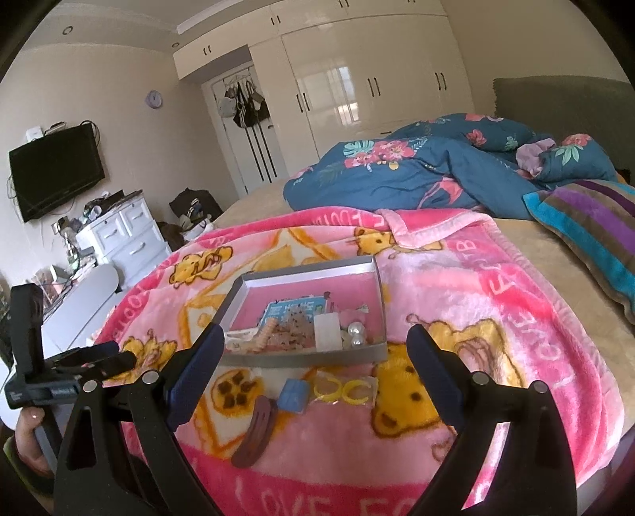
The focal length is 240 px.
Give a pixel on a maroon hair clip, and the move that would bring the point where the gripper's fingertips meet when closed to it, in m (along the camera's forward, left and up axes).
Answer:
(256,435), offset (0.115, 0.076, -0.184)

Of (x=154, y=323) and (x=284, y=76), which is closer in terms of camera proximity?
(x=154, y=323)

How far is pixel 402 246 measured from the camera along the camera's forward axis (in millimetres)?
518

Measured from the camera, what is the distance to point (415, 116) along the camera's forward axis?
2191mm

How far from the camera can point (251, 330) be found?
0.391 m

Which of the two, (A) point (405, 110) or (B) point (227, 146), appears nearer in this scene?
(A) point (405, 110)

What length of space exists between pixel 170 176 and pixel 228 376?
249.7 centimetres

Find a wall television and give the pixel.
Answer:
(56, 170)

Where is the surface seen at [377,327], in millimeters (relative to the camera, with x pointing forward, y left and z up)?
(364, -96, -104)

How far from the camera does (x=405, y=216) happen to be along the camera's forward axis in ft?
1.892

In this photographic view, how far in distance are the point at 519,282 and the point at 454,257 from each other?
0.158 meters

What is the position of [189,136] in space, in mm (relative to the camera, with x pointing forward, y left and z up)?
(2419, 1549, 1531)

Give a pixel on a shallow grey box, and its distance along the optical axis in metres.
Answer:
[302, 357], 0.321 metres

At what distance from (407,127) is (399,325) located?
3.764 feet

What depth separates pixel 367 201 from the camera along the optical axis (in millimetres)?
638

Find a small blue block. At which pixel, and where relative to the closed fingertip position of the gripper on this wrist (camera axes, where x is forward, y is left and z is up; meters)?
(294, 397), offset (0.136, 0.027, -0.131)

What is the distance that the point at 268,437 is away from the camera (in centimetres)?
24.1

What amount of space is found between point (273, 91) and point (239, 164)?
4.384 ft

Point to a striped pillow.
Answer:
(591, 234)

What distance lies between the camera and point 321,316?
15.06 inches

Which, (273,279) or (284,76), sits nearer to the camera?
(273,279)

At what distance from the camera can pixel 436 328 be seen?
319 millimetres
